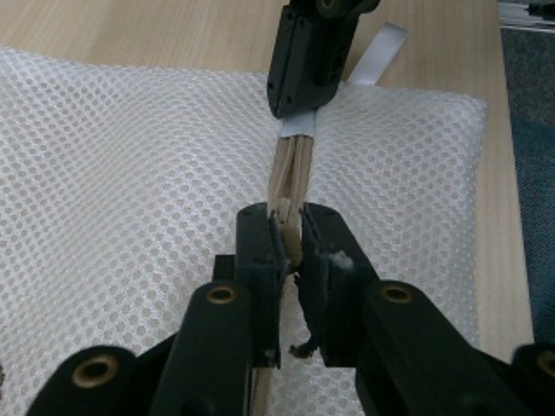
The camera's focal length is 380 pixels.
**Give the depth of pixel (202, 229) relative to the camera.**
About 13.5 centimeters.

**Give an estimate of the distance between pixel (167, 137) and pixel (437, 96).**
About 10.8 centimeters.

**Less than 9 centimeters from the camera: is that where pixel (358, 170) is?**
No.

